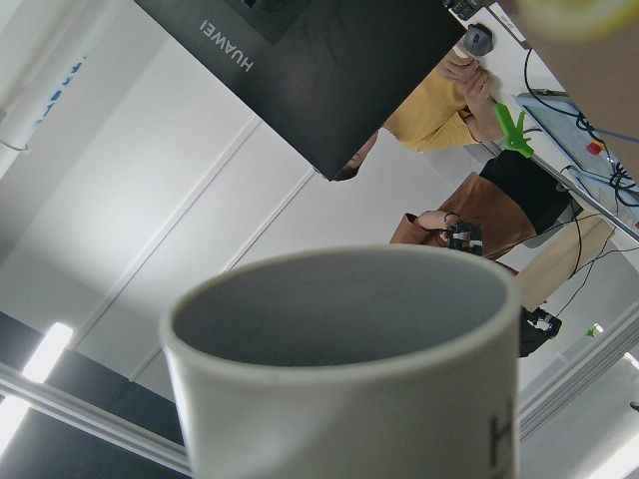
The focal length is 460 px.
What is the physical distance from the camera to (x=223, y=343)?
0.14 metres

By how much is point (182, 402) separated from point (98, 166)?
2.72 m

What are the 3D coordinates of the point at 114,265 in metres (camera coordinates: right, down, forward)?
(-1.221, 0.166, 2.730)

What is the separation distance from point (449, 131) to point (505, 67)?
46.1 cm

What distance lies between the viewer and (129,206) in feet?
8.58

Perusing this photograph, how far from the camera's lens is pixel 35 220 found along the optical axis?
8.435 feet

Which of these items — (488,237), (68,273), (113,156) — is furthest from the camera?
(68,273)

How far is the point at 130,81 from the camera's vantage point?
2.38m

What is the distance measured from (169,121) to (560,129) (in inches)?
78.24

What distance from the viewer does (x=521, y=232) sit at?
1968 mm

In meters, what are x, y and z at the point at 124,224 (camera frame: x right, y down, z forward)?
(-1.126, -0.080, 2.646)

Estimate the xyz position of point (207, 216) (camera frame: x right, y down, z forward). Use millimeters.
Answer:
(-663, -128, 2695)

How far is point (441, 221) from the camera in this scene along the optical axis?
1.95m

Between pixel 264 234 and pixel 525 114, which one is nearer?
pixel 525 114

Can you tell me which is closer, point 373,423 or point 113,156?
point 373,423

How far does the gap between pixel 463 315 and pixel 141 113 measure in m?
2.60

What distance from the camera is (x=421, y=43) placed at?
0.72m

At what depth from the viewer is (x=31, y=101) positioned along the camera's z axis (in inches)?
76.13

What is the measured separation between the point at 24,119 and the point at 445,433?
7.664 ft

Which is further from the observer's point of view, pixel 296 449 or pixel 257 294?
pixel 257 294

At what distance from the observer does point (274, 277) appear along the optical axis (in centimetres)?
14.8

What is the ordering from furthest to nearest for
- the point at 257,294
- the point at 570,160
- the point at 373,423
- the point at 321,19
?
1. the point at 570,160
2. the point at 321,19
3. the point at 257,294
4. the point at 373,423

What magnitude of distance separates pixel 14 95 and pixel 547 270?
2.22 meters
